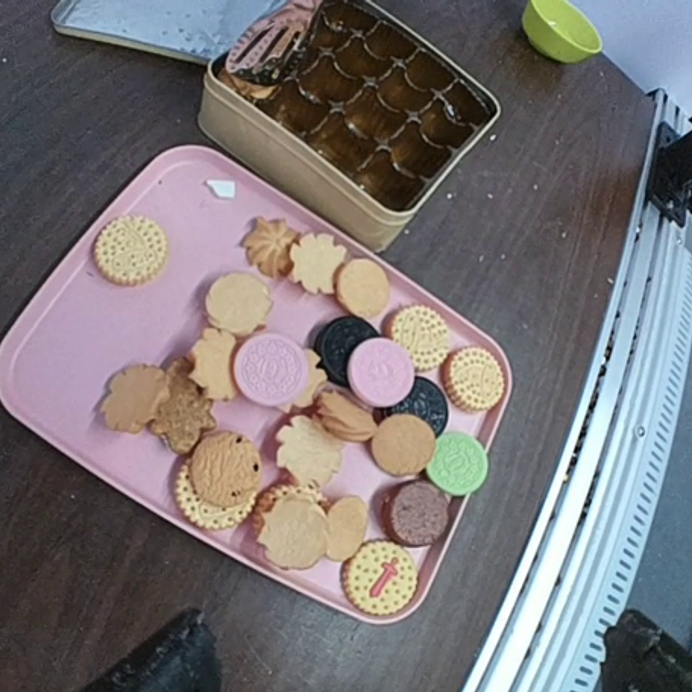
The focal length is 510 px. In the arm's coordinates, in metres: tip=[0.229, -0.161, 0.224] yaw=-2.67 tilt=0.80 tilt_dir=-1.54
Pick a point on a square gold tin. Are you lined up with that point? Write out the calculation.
Square gold tin: pixel (287, 160)
Going straight down, the gripper lands at: (271, 563)
Offset right in the image ≈ -0.014 m (as if seen from straight overhead; perspective puts the point's pixel right of the landing spot)
Offset up in the image ≈ 0.253 m
Image right, in the arm's axes = (cos(yaw), sin(yaw)) = (cos(-2.67), sin(-2.67)) = (-0.891, -0.454)
Image up, in the arm's axes = (-sin(yaw), cos(yaw)) = (0.454, -0.891)
Move = offset right × image right + offset up × image up = -0.014 × (-0.891, -0.454) + 0.253 × (0.454, -0.891) = (0.127, -0.219) m
New position = tip + move = (0.229, -0.161) + (0.127, -0.219) = (0.356, -0.380) m
Length of the move = √(0.127² + (-0.219)²) = 0.253 m
Lined up (within 0.02 m)? 0.253 ≥ 0.02, so no
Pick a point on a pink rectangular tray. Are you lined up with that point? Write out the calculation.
Pink rectangular tray: pixel (59, 349)
Going straight down, the gripper lands at: (271, 563)
Offset right in the image ≈ -0.138 m
Offset up in the image ≈ 0.112 m
Image right, in the arm's axes = (cos(yaw), sin(yaw)) = (cos(-2.67), sin(-2.67)) = (-0.891, -0.454)
Image up, in the arm's axes = (-sin(yaw), cos(yaw)) = (0.454, -0.891)
Move = offset right × image right + offset up × image up = -0.138 × (-0.891, -0.454) + 0.112 × (0.454, -0.891) = (0.174, -0.037) m
New position = tip + move = (0.229, -0.161) + (0.174, -0.037) = (0.403, -0.198) m
Length of the move = √(0.174² + (-0.037)²) = 0.178 m
Lined up (within 0.02 m)? 0.178 ≥ 0.02, so no
